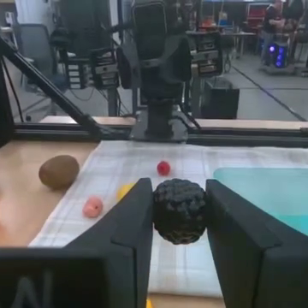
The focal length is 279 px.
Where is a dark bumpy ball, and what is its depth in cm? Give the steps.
Position in the image: (178, 210)
Endpoints: (179, 179), (179, 244)
Size in pixels = 244 − 179 = 65 px
Real size ≈ 2.3 cm
Depth = focal length × real size ÷ size in pixels = 279 × 2.3 ÷ 65 = 9.9 cm
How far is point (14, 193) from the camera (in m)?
0.44
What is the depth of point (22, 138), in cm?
64.5
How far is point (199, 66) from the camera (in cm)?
39.0
